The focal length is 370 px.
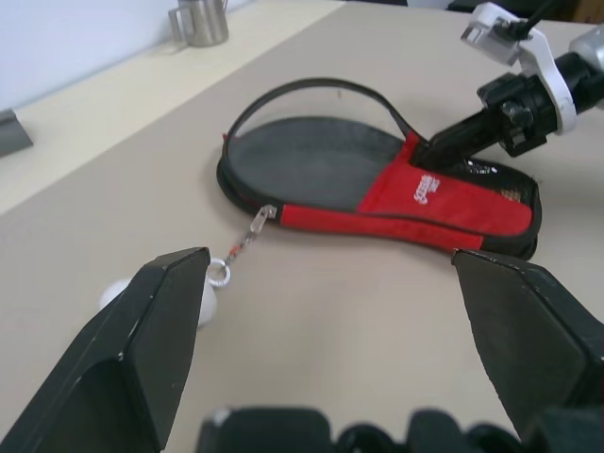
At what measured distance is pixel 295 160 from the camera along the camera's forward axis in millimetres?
340

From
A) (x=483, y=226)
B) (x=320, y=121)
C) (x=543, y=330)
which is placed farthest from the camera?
(x=320, y=121)

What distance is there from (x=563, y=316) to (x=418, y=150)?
0.959 ft

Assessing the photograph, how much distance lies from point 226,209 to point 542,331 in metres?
0.271

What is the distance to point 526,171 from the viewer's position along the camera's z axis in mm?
349

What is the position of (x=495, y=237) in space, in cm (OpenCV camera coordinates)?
(14.0, 0.7, 26.9)

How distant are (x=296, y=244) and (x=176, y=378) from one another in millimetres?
210

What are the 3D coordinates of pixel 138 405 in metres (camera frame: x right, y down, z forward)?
(-0.028, 0.030, 0.062)

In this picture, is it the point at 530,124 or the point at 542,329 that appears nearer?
the point at 542,329

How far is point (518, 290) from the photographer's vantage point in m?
0.074

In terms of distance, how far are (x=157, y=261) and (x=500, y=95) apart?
295mm

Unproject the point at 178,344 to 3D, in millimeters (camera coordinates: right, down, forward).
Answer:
(-26, 24, 77)

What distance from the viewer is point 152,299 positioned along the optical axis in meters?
0.067

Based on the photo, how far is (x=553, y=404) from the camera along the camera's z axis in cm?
6.3

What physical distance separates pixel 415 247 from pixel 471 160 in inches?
4.32

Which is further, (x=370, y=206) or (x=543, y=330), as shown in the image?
(x=370, y=206)

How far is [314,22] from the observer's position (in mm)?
690

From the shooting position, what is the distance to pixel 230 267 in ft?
0.881

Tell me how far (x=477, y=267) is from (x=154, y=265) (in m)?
0.076

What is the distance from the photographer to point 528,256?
277 mm

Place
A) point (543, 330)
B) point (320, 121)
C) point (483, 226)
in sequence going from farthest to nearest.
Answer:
point (320, 121) > point (483, 226) > point (543, 330)

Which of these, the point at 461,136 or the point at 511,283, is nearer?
the point at 511,283

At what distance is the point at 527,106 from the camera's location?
0.909ft
